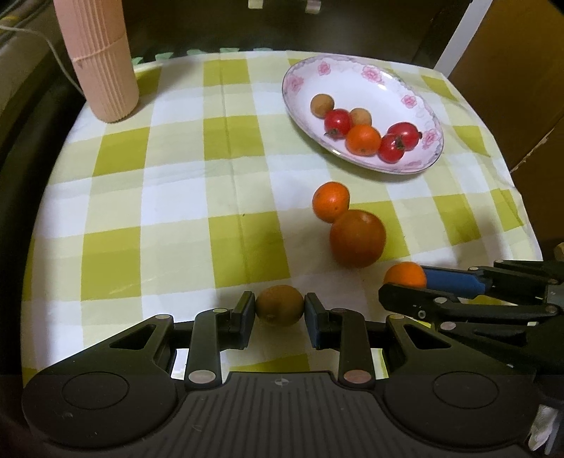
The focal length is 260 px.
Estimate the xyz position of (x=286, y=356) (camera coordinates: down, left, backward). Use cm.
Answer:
(8.2, -0.4, -17.0)

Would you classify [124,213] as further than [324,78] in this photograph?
No

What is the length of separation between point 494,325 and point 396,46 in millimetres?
409

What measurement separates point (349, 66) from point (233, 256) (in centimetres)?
27.0

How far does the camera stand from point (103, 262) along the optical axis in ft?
0.561

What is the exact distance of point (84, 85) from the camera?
0.165m

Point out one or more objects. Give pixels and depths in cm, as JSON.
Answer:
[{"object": "ribbed pink cylinder", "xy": [98, 59], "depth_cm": 14.6}, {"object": "yellow-checked cloth", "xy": [176, 197], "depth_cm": 20.3}, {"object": "small brown fruit", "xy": [278, 302], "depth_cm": 14.6}]

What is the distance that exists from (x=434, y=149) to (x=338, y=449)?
278 millimetres

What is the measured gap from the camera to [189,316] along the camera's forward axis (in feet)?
0.558

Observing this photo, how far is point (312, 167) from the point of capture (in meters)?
0.235

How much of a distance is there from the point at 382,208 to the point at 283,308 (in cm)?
14.3

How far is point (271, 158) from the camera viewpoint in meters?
0.232

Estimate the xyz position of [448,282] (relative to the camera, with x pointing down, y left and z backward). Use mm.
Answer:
(30, -115, -153)

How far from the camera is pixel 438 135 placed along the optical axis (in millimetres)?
237

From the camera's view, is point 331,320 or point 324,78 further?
point 324,78

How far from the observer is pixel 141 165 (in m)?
0.208

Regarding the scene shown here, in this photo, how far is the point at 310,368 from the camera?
169 mm
